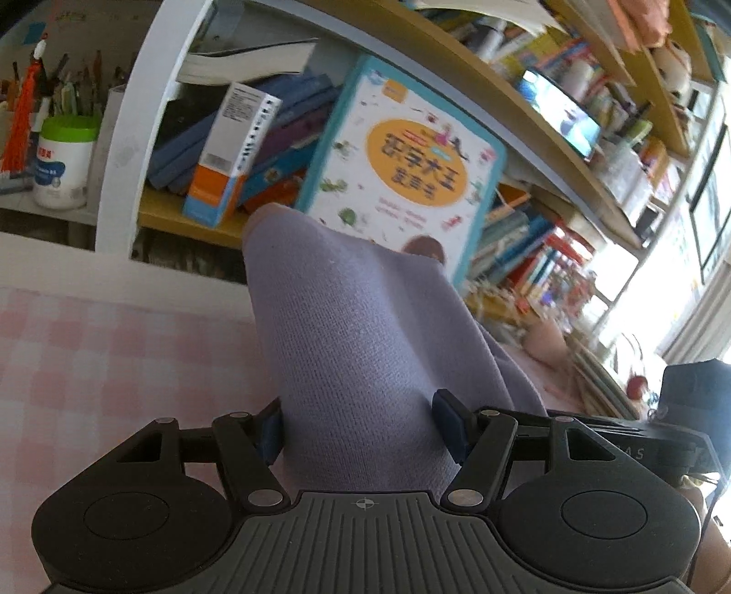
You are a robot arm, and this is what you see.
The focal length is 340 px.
Along the viewing direction, how far away is pixel <302, 111>? (in millimeters) No need to be exact.
327
How much further away from here is pixel <83, 215> than pixel <362, 403>? (in millimeters) No need to be exact.
146
From the viewpoint of this shot, is pixel <82, 395> under 100 mm away? (Y/N)
N.
